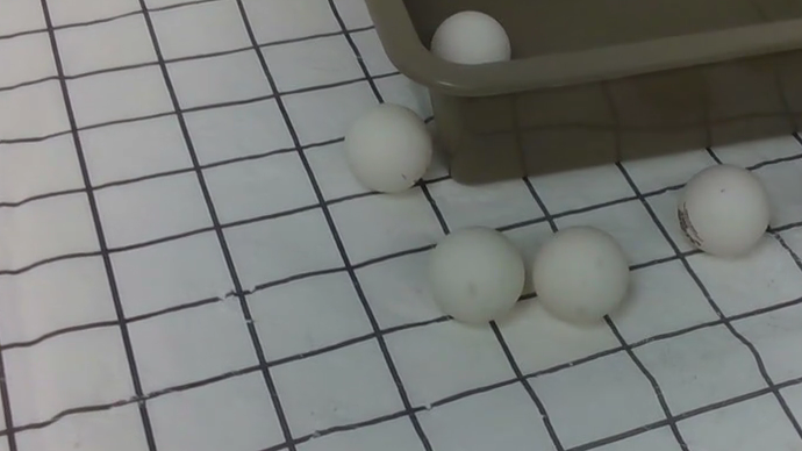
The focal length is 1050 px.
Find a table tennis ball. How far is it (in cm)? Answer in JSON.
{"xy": [725, 203], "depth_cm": 45.4}
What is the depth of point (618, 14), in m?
0.591
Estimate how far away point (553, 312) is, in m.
0.441
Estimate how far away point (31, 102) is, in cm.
50.9
